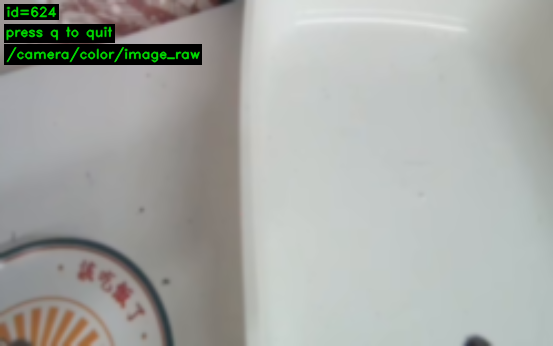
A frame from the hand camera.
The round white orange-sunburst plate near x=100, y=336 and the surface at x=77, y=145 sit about 16.0 centimeters from each other.
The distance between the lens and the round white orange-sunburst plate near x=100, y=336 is 31.2 centimeters.
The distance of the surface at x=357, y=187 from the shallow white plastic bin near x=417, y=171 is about 6.1 centimeters.
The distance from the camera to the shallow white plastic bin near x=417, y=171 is 40.5 centimeters.
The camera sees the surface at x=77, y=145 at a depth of 38.4 centimeters.
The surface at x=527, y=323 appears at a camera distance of 35.3 centimeters.
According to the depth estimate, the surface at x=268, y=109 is 41.0 centimeters from the camera.
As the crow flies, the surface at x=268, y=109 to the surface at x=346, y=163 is 8.7 centimeters.
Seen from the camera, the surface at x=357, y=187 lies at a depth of 38.9 centimeters.
